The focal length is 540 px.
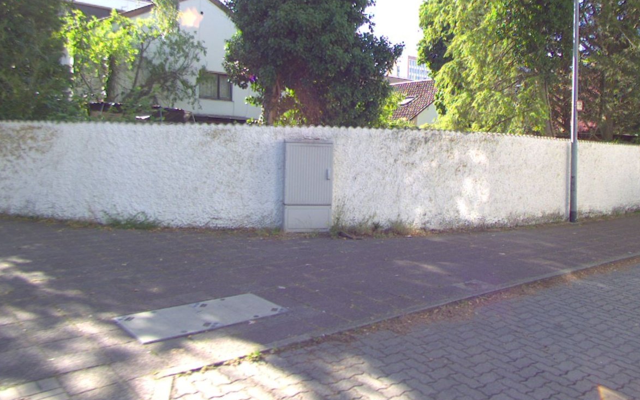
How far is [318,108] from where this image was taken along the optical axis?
35.4 ft

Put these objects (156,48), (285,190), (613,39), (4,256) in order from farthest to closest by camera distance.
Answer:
(156,48) > (613,39) > (285,190) > (4,256)

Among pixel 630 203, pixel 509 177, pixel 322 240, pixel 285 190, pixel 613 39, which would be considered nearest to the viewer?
pixel 322 240

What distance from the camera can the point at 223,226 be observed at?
869 cm

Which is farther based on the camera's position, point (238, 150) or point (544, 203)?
point (544, 203)

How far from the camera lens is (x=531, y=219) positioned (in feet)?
34.7

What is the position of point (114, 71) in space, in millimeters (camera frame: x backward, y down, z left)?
(-22323, -5094, 8365)

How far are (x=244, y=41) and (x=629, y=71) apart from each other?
11.7m

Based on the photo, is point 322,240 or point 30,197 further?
point 30,197

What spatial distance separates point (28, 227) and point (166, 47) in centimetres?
1707

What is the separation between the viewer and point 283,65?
9.47 metres

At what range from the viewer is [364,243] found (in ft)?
25.3

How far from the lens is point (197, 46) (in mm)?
22552

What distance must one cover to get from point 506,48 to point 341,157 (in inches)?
324

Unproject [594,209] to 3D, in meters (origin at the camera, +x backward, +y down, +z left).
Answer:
(-12.31, 0.21, -6.37)

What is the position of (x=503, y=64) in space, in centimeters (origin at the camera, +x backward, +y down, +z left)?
(-1607, -398, -562)

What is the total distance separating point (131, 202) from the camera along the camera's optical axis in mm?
8774

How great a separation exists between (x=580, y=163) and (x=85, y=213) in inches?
395

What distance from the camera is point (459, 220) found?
958cm

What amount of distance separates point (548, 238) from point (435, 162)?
2.20 meters

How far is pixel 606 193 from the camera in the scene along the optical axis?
1264cm

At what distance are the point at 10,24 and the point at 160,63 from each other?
1106cm

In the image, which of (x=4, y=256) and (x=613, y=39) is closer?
(x=4, y=256)
